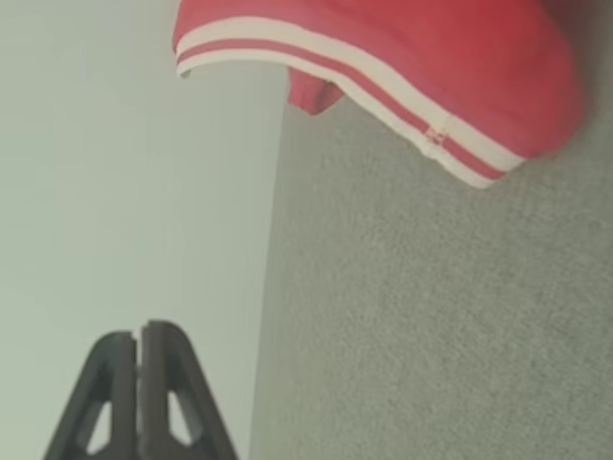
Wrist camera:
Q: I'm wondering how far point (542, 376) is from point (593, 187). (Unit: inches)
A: 2.0
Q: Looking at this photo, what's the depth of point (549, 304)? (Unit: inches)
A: 8.3
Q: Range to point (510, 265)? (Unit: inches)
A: 8.9
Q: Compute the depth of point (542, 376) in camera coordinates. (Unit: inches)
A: 8.4
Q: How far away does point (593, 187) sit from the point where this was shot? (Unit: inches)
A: 7.7
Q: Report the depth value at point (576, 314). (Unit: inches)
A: 7.9
